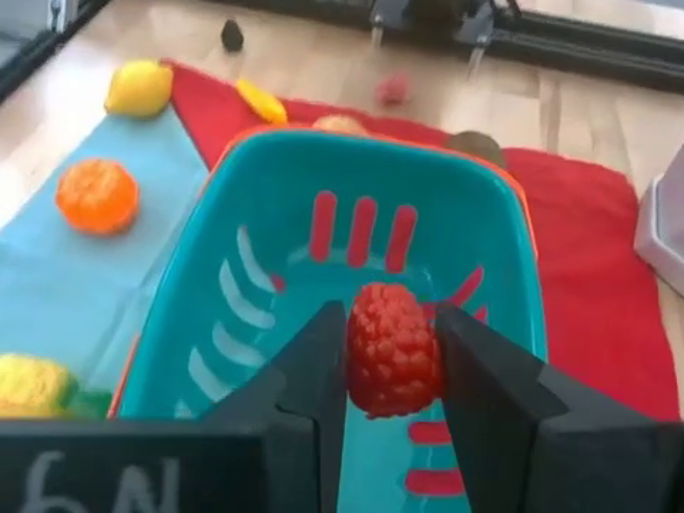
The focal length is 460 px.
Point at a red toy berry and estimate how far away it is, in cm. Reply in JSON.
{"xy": [391, 339], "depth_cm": 10.1}
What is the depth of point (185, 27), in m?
0.49
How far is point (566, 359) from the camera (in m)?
0.30
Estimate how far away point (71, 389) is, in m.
0.24
